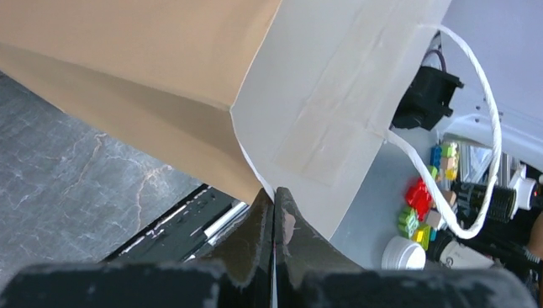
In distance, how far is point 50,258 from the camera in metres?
0.338

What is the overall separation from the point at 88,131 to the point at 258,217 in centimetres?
28.6

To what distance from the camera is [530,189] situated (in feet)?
4.102

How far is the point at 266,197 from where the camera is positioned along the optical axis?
0.413 ft

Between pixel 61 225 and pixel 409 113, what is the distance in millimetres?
444

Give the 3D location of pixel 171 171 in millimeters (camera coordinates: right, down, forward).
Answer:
(-110, 19, 405)

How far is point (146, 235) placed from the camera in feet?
1.308

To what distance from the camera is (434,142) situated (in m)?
0.867

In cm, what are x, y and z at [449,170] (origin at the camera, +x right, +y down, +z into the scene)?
(44.4, 4.1, 89.5)

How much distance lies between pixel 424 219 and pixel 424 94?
460 millimetres

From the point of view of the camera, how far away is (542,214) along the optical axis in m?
1.255

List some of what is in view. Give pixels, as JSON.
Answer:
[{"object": "bag", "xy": [127, 18]}]

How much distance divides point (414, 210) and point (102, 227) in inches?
26.29

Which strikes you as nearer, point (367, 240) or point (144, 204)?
point (144, 204)

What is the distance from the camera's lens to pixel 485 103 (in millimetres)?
487

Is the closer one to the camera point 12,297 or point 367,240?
point 12,297

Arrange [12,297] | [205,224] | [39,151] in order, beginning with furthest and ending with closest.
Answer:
[205,224] → [39,151] → [12,297]

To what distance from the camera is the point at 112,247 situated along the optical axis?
375mm
